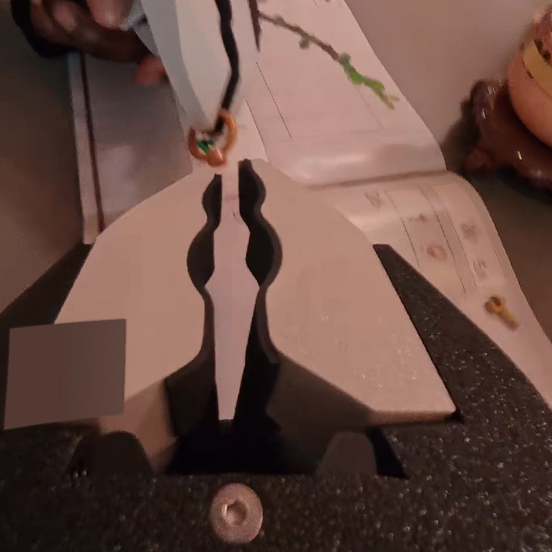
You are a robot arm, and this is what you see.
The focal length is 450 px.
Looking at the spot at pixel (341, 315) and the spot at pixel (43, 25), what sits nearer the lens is the spot at pixel (341, 315).
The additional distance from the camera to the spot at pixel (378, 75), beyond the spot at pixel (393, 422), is 18.2 cm.
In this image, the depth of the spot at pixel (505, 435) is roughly 6.8 cm.
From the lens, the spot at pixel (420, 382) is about 7.3 cm away.
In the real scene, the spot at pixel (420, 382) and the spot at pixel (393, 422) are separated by 0.8 cm, point to point.
